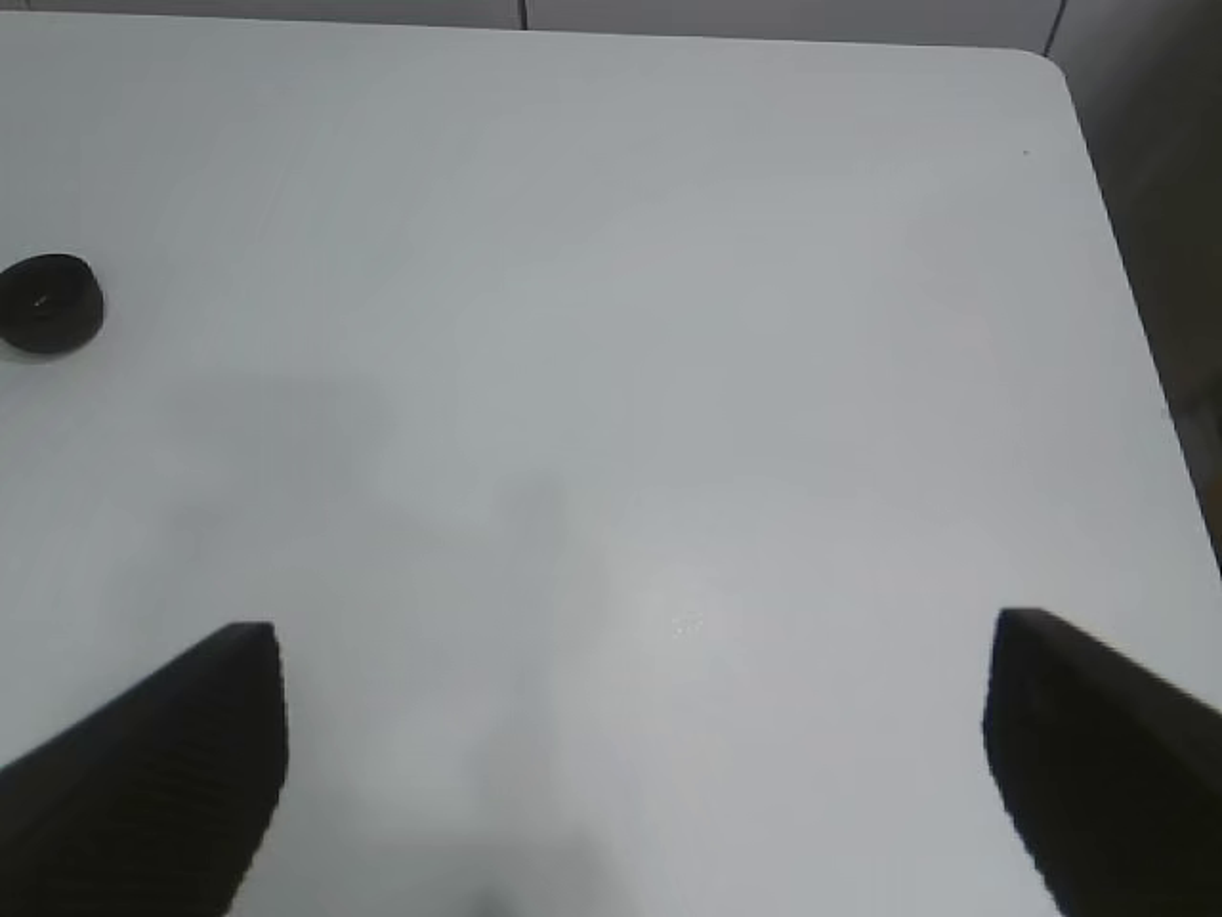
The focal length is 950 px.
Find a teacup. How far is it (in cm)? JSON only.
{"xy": [48, 306], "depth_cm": 50.1}
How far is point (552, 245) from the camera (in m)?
0.579
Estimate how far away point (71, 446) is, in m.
0.469
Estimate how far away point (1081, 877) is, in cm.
10.0
